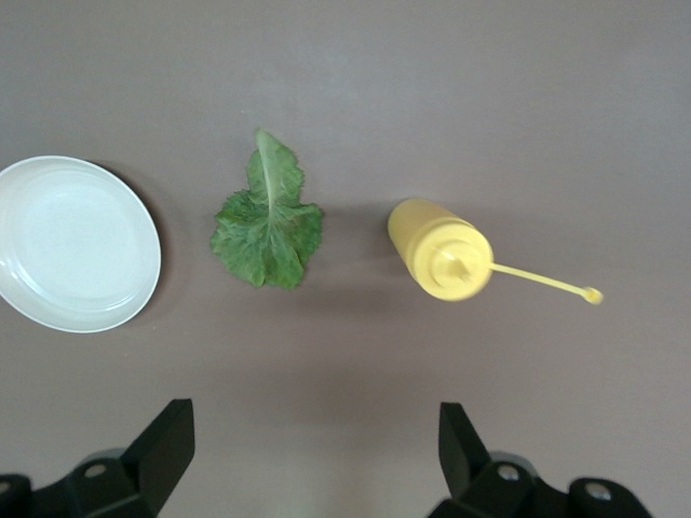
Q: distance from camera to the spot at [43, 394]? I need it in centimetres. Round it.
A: Approximately 52 centimetres.
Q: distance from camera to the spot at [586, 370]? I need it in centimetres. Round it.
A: Approximately 53 centimetres.
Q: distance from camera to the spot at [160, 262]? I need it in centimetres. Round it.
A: Approximately 46 centimetres.
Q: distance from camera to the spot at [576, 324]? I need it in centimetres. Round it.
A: Approximately 51 centimetres.
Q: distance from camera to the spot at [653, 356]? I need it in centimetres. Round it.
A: Approximately 53 centimetres.
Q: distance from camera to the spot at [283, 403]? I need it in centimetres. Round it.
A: Approximately 53 centimetres.
